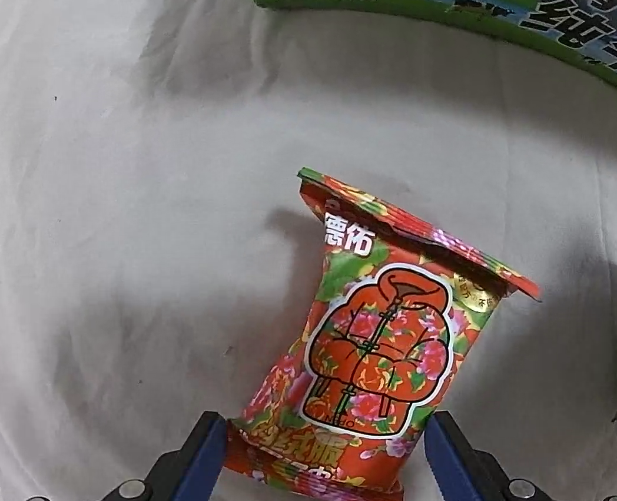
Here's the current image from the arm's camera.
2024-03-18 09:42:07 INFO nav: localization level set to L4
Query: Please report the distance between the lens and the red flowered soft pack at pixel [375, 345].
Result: Around 97 millimetres
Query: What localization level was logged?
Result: L4
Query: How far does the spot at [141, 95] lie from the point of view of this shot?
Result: Around 127 millimetres
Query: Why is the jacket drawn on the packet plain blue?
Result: It isn't; it's red with flowers.
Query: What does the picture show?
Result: A gripper is around a small red floral packet with a cartoon jacket on it, lying on a pale cloth, with part of a green package at the top edge.
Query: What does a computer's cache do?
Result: It keeps frequently used data close at hand so it can be accessed faster.
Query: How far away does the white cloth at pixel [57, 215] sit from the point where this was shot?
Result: Around 128 millimetres
